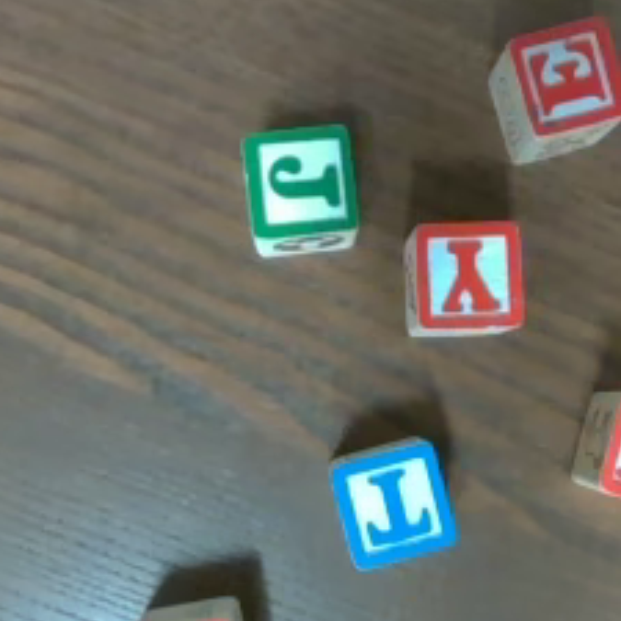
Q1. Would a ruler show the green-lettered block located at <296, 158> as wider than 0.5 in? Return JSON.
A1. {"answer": true}

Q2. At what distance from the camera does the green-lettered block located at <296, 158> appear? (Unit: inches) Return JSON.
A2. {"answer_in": 9.9}

